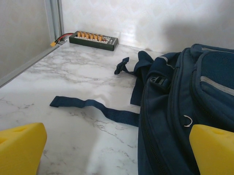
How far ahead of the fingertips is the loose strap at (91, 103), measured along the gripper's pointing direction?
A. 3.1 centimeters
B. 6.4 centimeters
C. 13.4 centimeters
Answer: C. 13.4 centimeters
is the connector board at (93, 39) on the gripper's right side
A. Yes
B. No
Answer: B. No
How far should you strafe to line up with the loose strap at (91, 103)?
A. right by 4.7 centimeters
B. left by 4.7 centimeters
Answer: B. left by 4.7 centimeters
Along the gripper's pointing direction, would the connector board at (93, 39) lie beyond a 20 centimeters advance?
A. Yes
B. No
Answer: A. Yes
